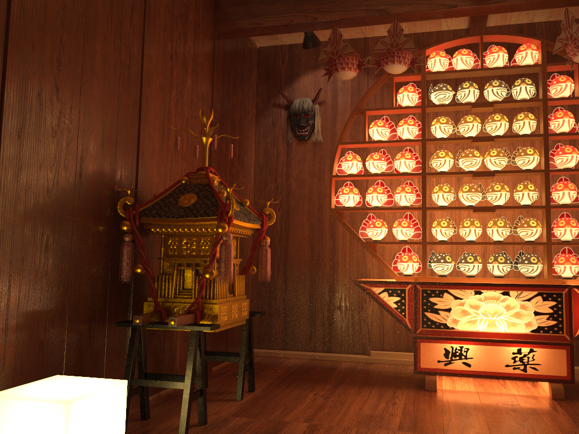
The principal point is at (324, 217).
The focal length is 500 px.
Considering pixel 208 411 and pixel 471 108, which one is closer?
pixel 208 411

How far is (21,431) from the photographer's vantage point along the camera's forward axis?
145cm

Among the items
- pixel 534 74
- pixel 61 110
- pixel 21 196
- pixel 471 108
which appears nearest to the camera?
pixel 21 196

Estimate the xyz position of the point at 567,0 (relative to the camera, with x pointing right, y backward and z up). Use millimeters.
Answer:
(1428, -2938, 1274)

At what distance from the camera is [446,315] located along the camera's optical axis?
2.95 metres

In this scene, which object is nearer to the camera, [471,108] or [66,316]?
[66,316]

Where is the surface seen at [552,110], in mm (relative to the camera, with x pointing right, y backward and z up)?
(1661, -3638, 776)

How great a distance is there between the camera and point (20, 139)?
71.2 inches

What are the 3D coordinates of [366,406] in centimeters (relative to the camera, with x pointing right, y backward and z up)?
(22, -255, -96)

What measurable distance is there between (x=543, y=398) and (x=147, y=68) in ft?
9.08

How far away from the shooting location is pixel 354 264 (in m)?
3.86

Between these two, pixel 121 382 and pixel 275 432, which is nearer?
pixel 121 382

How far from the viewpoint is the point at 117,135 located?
2370 mm

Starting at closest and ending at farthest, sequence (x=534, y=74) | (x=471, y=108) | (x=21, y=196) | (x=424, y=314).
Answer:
(x=21, y=196), (x=424, y=314), (x=471, y=108), (x=534, y=74)

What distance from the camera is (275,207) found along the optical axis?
13.3 feet

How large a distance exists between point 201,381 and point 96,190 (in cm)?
96

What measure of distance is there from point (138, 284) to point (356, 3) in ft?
7.08

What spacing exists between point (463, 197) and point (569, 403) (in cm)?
128

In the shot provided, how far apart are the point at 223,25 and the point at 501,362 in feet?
9.12

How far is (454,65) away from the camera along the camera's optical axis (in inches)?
128

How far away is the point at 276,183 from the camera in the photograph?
160 inches

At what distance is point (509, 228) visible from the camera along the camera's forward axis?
306cm

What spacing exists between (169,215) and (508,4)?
2313 mm
